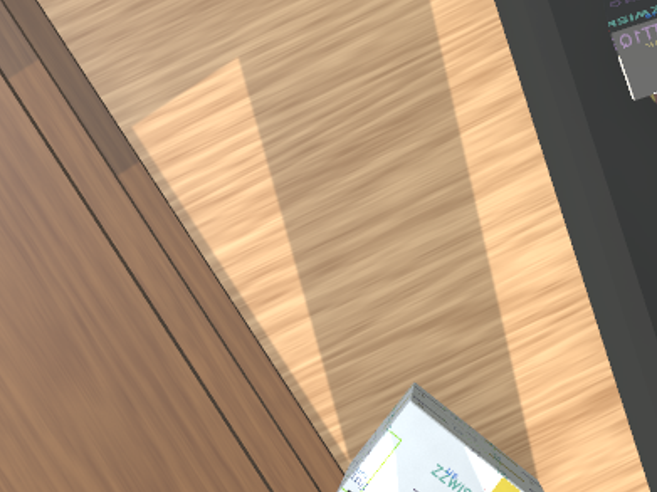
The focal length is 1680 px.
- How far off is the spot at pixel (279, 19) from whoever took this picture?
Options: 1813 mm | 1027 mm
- 1027 mm
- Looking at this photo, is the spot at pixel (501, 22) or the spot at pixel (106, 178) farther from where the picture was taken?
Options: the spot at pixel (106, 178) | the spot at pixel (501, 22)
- the spot at pixel (501, 22)
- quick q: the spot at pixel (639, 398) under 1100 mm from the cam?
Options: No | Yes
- Yes
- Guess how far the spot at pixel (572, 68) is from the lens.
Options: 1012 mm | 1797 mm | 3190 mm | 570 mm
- 1012 mm
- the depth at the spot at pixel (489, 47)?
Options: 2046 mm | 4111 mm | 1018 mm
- 1018 mm
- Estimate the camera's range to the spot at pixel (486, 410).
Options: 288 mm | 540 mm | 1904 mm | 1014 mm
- 1014 mm
